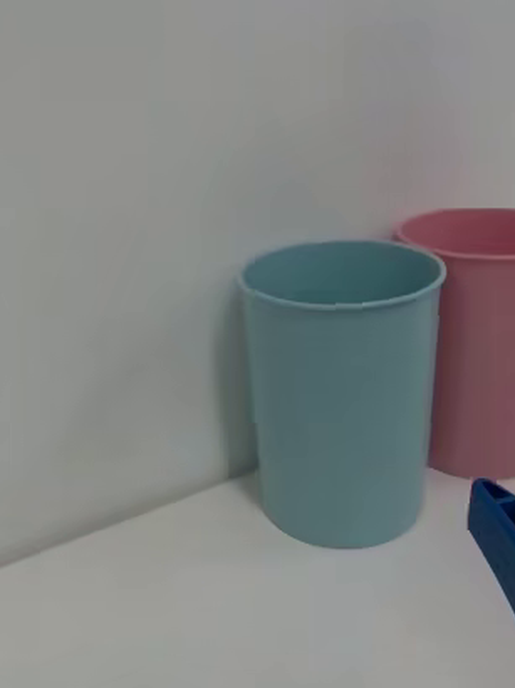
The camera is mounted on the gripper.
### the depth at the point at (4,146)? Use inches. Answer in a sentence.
The z-distance from the camera to the point at (4,146) is 18.1 inches.

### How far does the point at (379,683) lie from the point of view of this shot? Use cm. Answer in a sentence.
The point at (379,683) lies at roughly 44.7 centimeters from the camera.

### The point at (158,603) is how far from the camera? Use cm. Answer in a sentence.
In camera coordinates, the point at (158,603) has a depth of 52.0 centimeters.

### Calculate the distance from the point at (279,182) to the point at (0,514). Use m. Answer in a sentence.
The straight-line distance between the point at (279,182) and the point at (0,514) is 0.373 meters.

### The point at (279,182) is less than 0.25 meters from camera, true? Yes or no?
no

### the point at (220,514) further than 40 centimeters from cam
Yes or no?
yes

